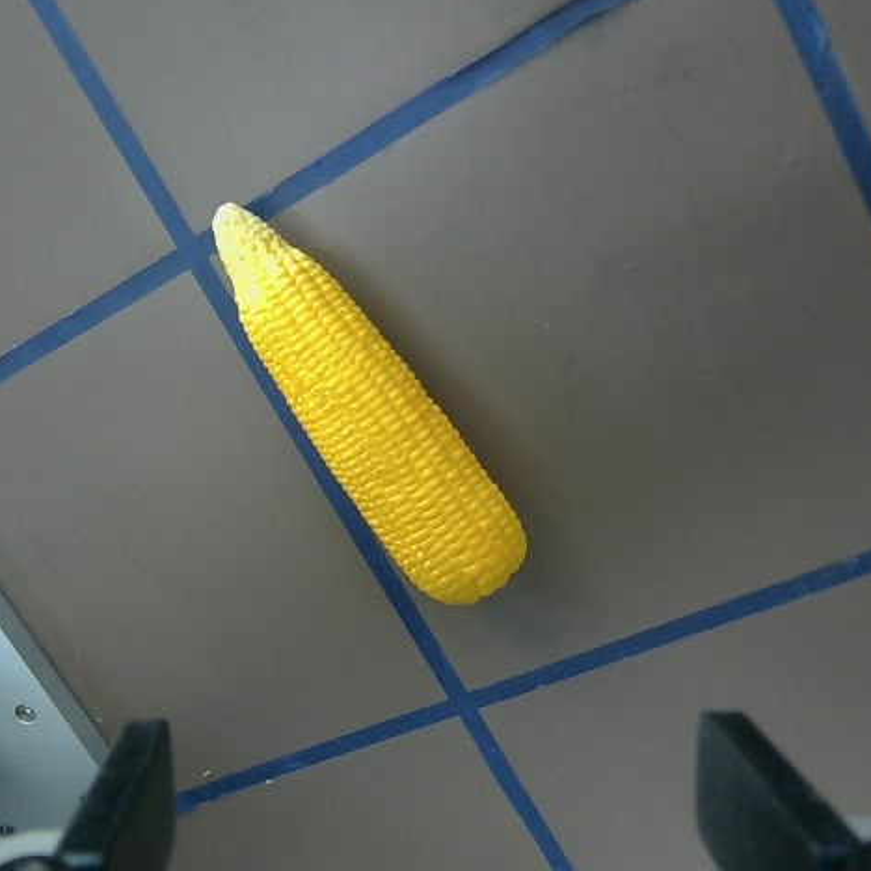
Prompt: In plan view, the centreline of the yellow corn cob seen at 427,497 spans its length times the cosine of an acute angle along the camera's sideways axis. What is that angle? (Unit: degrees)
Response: 54

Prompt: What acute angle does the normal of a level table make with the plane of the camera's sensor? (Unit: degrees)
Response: 69

